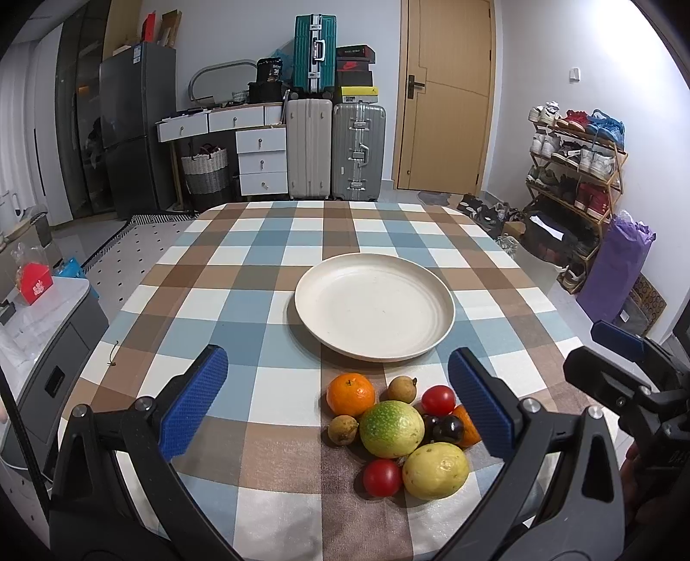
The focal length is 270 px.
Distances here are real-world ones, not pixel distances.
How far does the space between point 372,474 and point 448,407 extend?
0.294ft

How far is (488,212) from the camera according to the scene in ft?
5.652

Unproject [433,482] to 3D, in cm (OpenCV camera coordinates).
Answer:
(6.5, 14.3, 12.8)

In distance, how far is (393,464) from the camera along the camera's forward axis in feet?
0.514

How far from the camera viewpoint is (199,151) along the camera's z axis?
67.72 inches

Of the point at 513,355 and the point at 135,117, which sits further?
the point at 135,117

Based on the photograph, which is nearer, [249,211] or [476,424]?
[476,424]

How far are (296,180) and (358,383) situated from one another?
1.748 metres

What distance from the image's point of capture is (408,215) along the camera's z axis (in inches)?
24.79

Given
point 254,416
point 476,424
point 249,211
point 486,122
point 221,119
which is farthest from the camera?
point 486,122

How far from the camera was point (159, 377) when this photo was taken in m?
0.226

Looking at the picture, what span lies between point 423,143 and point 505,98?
40.33 inches

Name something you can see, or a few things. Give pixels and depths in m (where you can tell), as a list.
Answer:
- low grey cabinet [48,328]
- cream plate [374,312]: 0.332 m
- green guava [391,428]: 0.164 m
- yellow guava [436,471]: 0.132 m
- shoe rack [578,173]
- checked tablecloth [242,276]: 0.390 m

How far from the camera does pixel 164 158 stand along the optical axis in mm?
1649

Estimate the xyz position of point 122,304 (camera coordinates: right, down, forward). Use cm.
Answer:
(-100.8, 15.6, 93.6)

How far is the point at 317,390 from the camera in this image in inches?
9.40

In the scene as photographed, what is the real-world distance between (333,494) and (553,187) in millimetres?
1836

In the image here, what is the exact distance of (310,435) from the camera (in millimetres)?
199
